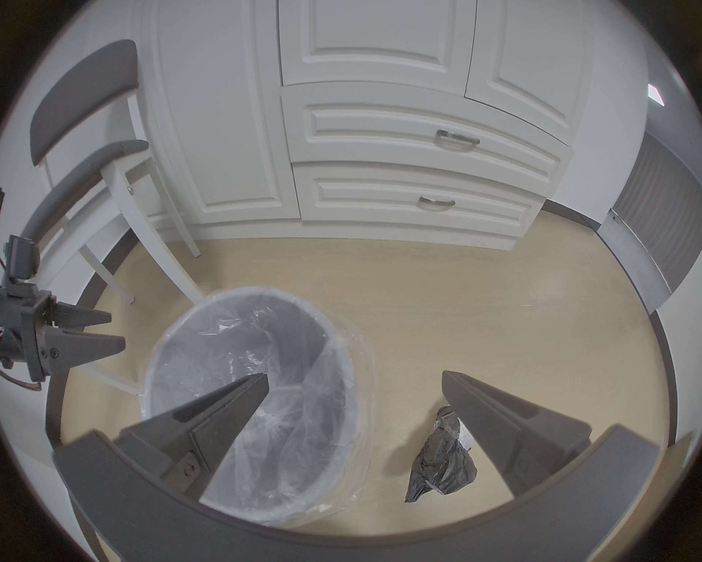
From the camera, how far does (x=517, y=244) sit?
667 millimetres

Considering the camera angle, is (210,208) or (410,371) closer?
(410,371)

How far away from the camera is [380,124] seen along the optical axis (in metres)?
0.341

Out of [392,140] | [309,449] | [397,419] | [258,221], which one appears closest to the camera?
[309,449]

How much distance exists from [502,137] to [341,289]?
57.5 centimetres

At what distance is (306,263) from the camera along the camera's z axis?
1.851 feet

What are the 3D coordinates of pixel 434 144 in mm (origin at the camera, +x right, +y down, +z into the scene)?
(195, -320, 362)

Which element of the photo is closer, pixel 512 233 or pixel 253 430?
pixel 253 430

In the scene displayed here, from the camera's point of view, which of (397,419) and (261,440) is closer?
(261,440)

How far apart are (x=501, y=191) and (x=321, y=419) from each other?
2.212 ft

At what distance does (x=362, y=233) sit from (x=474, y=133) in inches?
16.87

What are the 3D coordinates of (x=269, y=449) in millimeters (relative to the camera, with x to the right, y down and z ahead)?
(-98, 200, 169)

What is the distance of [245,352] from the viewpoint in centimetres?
20.8

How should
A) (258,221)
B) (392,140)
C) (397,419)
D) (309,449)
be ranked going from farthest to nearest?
1. (258,221)
2. (392,140)
3. (397,419)
4. (309,449)

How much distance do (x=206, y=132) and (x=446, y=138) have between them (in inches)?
23.62

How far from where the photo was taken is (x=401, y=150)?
0.382 metres

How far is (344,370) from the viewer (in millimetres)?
155

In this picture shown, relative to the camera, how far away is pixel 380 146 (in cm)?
38.0

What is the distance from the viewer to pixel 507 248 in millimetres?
615

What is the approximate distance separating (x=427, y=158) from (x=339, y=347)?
1.521ft

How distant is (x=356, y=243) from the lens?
62.6cm

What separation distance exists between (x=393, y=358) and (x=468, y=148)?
523mm

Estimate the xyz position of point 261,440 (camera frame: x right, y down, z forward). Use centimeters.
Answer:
(-10.8, 19.0, 17.2)
